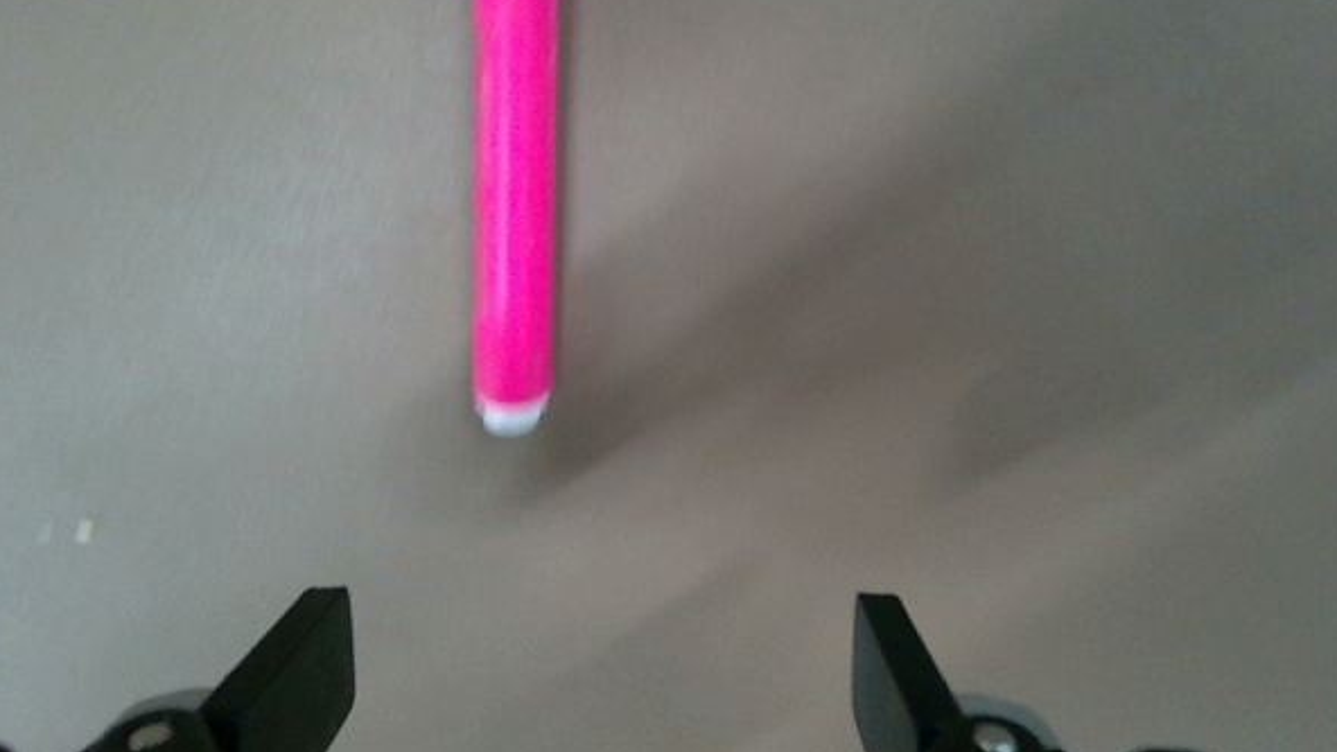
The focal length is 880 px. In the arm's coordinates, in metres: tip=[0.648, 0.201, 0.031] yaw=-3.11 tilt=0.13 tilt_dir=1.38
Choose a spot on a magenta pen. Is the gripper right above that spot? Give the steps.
Magenta pen: pixel (516, 114)
Where the gripper would land: (625, 516)
Gap right in the picture ≈ -0.018 m
Gap up in the picture ≈ 0.091 m
Picture right, in the arm's axes = (cos(yaw), sin(yaw)) = (cos(-3.11), sin(-3.11)) = (-1.000, -0.032)
Picture up, in the arm's axes = (-sin(yaw), cos(yaw)) = (0.032, -1.000)
Move = gap right * picture right + gap up * picture up = -0.018 * (-1.000, -0.032) + 0.091 * (0.032, -1.000) = (0.021, -0.090) m
Target = tip + move = (0.648, 0.201) + (0.021, -0.090) = (0.669, 0.111) m
Distance to move = sqrt(0.021^2 + (-0.090)^2) = 0.092 m
Lined up (within 0.02 m)? 0.092 >= 0.02, so no
